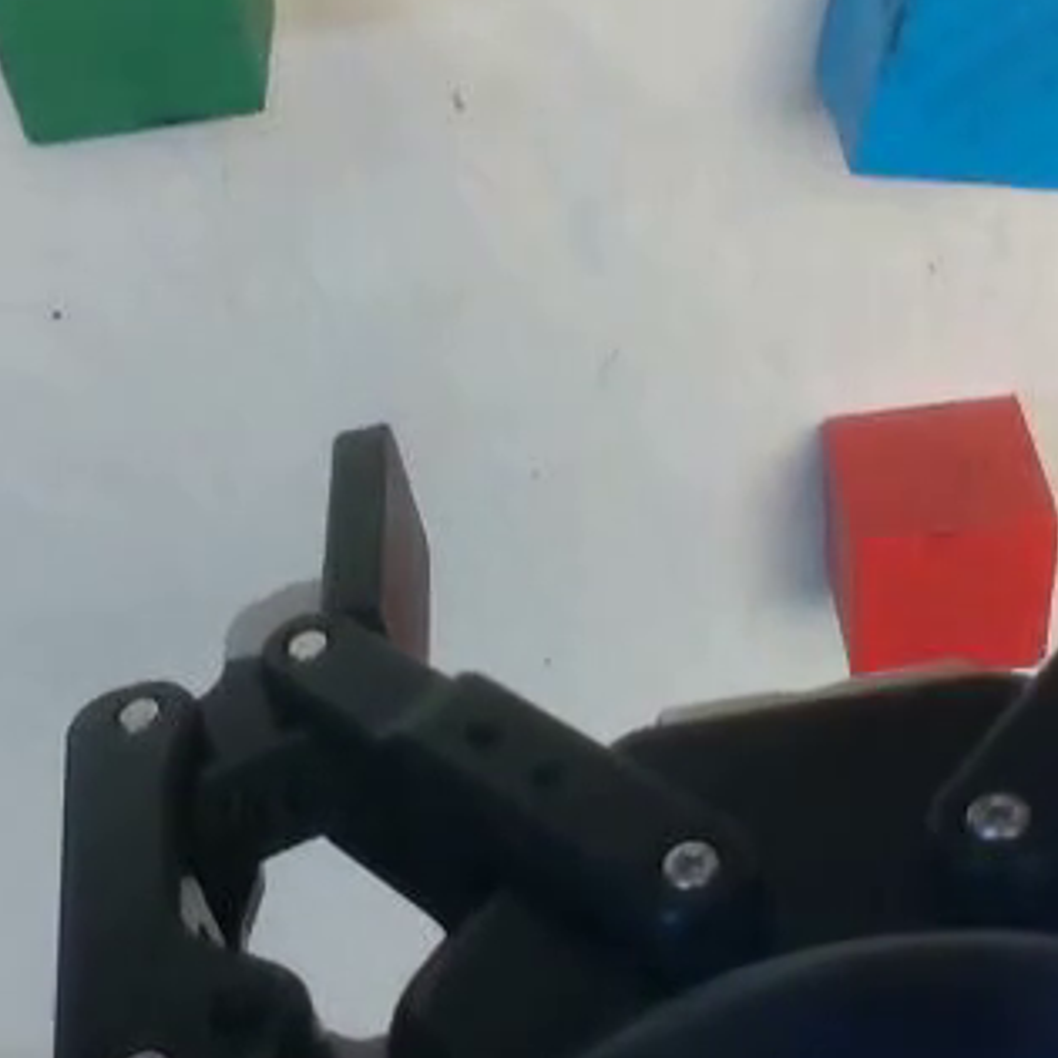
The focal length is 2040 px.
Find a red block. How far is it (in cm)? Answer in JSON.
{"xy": [945, 529], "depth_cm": 49.1}
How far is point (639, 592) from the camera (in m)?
0.566
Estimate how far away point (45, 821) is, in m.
0.630
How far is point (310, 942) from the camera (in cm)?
67.0
